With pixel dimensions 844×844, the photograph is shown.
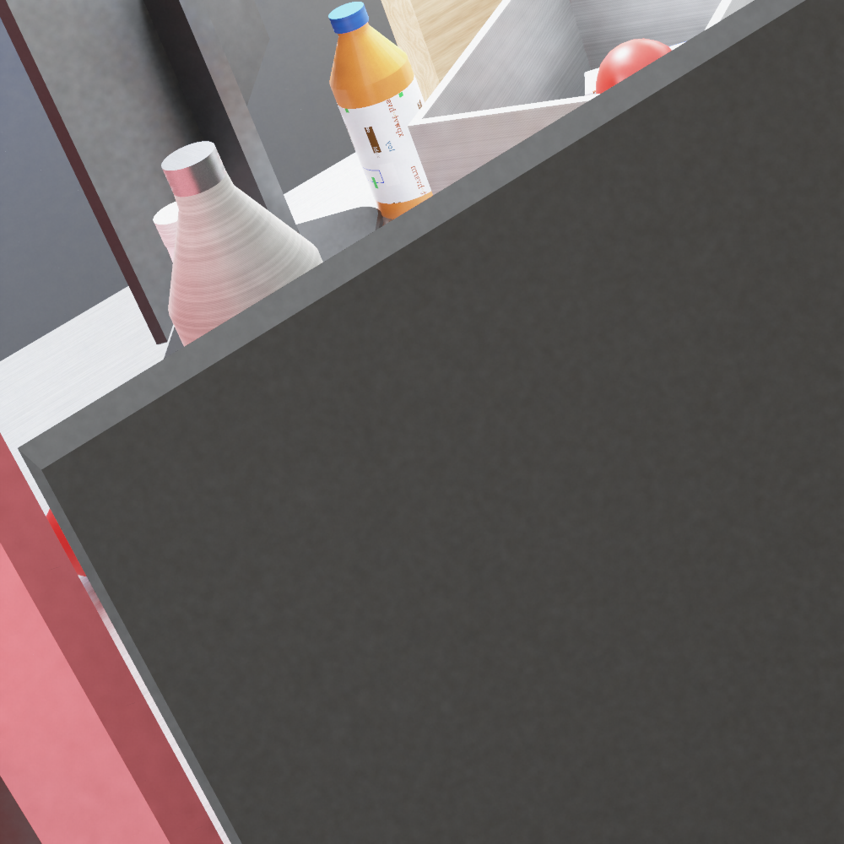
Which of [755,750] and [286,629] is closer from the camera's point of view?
[286,629]

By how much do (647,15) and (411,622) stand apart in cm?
98.5

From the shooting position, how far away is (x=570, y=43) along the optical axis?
1.533 metres

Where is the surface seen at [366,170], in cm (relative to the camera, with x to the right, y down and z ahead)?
(-4.6, -20.9, 158.5)

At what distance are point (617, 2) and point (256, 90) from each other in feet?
8.078

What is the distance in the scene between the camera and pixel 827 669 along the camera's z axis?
747mm

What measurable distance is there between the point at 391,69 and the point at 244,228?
0.566 metres

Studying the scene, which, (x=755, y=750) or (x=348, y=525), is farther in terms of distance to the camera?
(x=755, y=750)

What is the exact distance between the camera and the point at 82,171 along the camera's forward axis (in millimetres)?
1203

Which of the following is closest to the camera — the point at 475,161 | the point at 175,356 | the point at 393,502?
the point at 175,356

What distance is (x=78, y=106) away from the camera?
121.6cm

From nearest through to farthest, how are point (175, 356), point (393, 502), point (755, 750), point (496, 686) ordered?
point (175, 356), point (393, 502), point (496, 686), point (755, 750)

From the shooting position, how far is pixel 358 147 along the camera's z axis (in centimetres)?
157.3

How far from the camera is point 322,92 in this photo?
12.391 ft

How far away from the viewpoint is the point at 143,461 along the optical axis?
0.561 m

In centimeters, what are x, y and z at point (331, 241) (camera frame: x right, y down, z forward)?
(-7.5, -14.9, 158.0)

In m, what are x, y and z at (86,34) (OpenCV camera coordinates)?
(-0.221, -0.256, 1.261)

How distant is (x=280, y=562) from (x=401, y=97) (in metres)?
0.994

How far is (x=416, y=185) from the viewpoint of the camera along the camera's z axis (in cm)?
157.7

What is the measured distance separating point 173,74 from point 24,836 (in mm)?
1075

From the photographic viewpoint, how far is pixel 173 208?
1160mm

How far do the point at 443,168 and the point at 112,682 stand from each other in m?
0.625
